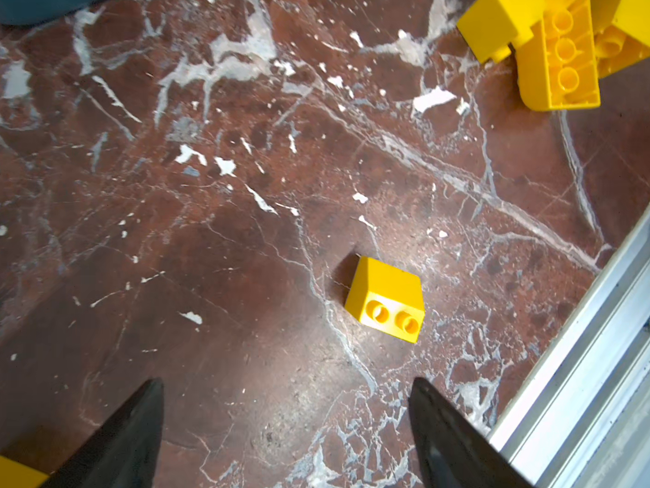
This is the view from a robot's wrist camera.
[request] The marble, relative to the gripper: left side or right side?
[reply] left
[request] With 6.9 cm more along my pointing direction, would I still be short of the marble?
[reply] yes
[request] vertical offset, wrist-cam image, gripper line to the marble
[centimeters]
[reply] 0.4 cm up
